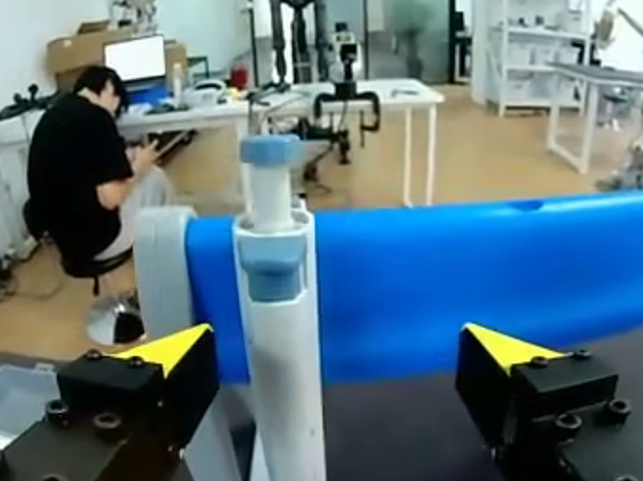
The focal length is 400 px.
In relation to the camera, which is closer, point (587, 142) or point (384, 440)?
point (384, 440)

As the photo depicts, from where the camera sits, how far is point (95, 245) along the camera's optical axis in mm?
1253

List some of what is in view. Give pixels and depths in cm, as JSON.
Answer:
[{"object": "pipette", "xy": [281, 372], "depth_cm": 12.2}]

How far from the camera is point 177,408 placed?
86mm

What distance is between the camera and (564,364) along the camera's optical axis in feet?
0.220

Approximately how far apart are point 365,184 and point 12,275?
2.303 metres

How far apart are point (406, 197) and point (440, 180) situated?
0.464m

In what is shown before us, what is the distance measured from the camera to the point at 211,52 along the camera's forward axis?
5048 mm

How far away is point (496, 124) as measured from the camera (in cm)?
358.9

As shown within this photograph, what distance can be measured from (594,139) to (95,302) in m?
4.123

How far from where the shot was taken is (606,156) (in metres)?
2.786

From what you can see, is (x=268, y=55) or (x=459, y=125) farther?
(x=268, y=55)

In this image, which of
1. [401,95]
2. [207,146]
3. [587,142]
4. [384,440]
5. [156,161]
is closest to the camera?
[384,440]

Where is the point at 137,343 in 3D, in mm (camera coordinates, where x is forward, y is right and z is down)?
(1490, -743, 440)

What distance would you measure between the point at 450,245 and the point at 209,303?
92mm

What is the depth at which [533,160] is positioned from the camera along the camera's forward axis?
2791mm

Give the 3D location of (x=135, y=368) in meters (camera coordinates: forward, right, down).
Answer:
(0.080, -0.041, 0.030)

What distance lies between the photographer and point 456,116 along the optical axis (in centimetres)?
385.7
